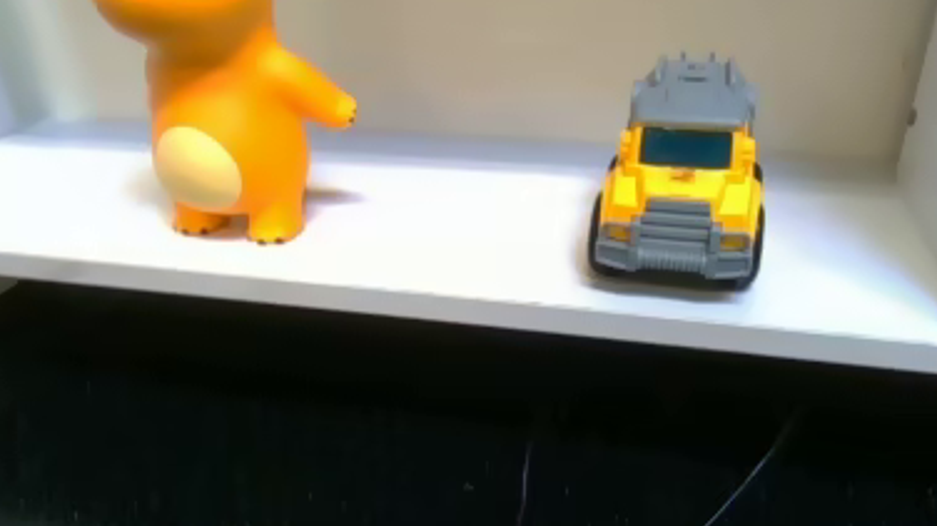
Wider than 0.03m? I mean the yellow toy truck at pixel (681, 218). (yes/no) Yes
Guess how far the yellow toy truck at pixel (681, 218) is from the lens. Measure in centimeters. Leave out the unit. 28.0
